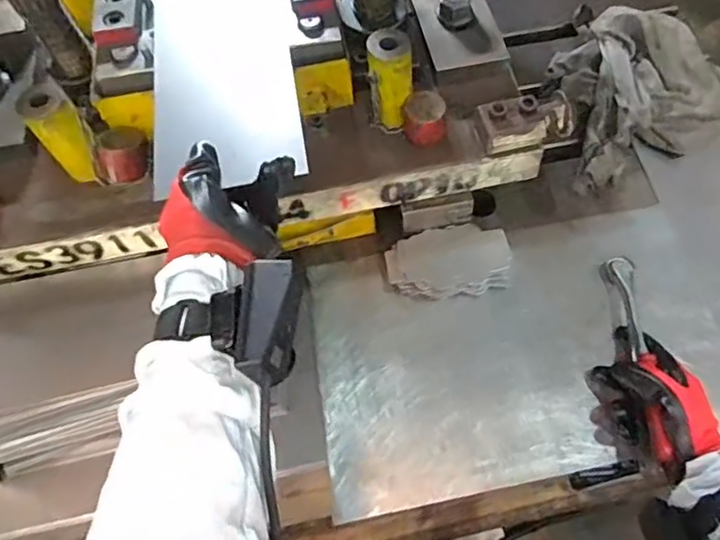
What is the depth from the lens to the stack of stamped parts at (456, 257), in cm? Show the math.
Edges: (386, 274), (512, 252)
Real span parallel to the image plane: about 13.7 cm
Apparent span = sqrt((512 - 386)^2 + (274 - 252)^2) = 128 px
Focal length: about 620 px
Distance from the camera = focal length * real span / apparent span = 620 * 13.7 / 128 = 66.4 cm
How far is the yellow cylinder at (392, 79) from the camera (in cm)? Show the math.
Edges: (387, 28), (394, 132)
Real span parallel to the image plane: about 9.9 cm
Apparent span = sqrt((394 - 387)^2 + (132 - 28)^2) = 104 px
Distance from the camera = focal length * real span / apparent span = 620 * 9.9 / 104 = 59.0 cm
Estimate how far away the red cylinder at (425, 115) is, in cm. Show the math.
Edges: (425, 90), (425, 147)
Real span parallel to the image plane: about 5.6 cm
Apparent span = 147 - 90 = 57 px
Distance from the camera = focal length * real span / apparent span = 620 * 5.6 / 57 = 60.9 cm
